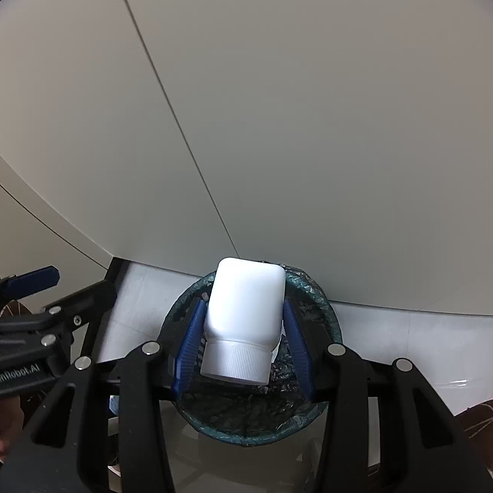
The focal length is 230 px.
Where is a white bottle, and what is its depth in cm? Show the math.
Location: (243, 321)
Edge pixels: (206, 315), (280, 327)
Span in the image = √((280 - 206)² + (327 - 315)²) = 75 px
Actual span ≈ 3.9 cm
Distance = focal length · actual span / span in the image = 230 · 3.9 / 75 = 12.0 cm
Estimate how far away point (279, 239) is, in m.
0.283
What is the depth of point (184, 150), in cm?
18.3
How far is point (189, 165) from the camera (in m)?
0.200
